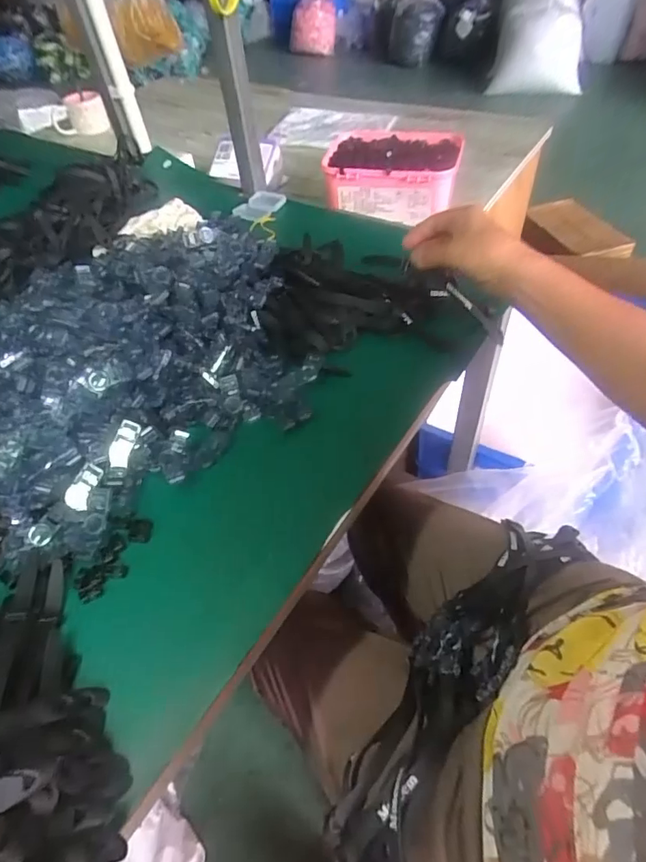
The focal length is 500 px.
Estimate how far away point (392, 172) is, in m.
0.730
